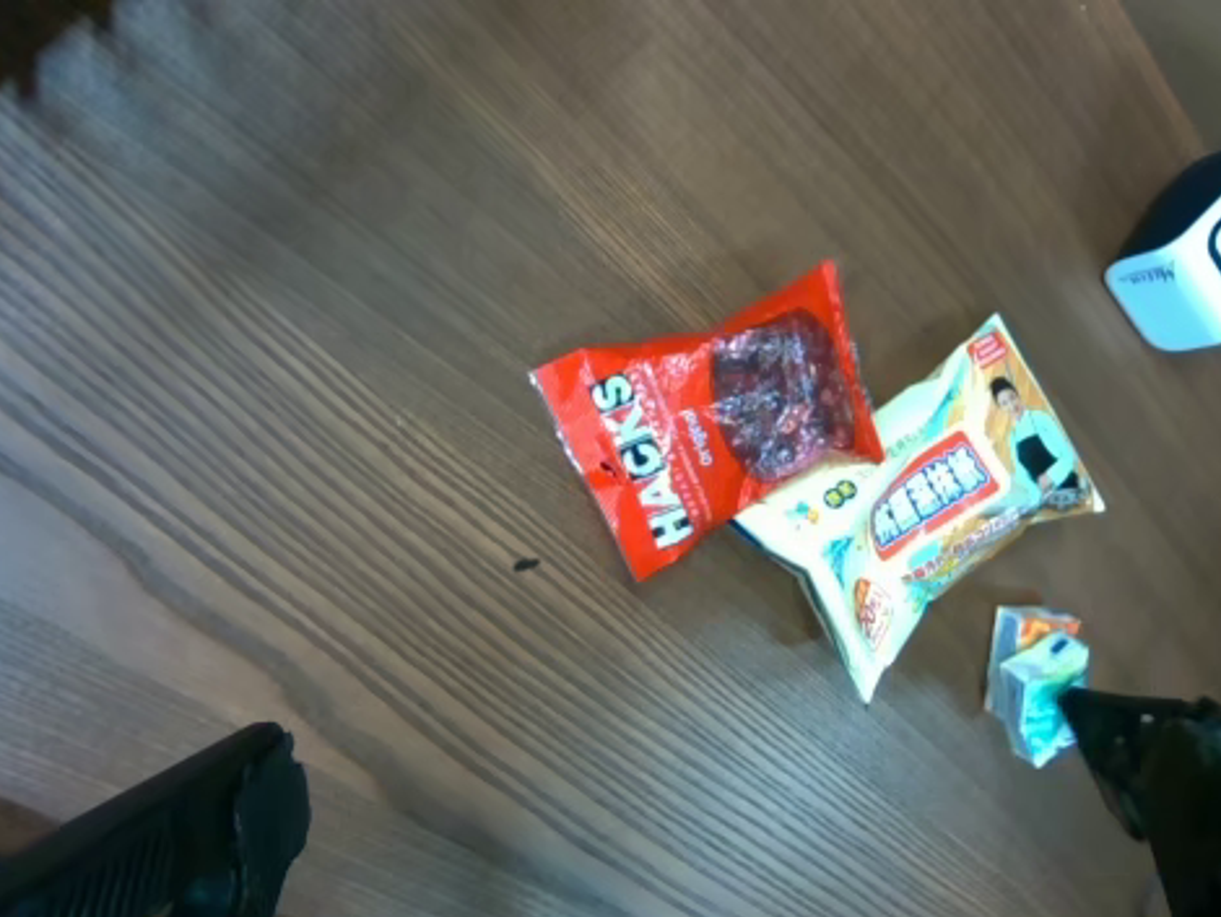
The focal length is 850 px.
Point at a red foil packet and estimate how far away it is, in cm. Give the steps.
Location: (705, 414)
Opposite edges: (585, 476), (852, 343)
Apparent size = √((852 - 585)² + (476 - 343)²) = 298 px
Real size ≈ 15.5 cm
Distance from the camera = focal length · real size / apparent size = 850 · 15.5 / 298 = 44.2 cm
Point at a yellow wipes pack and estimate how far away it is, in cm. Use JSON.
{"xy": [884, 528], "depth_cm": 47.5}
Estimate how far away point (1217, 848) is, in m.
0.08
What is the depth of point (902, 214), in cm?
49.3
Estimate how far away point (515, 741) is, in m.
0.42
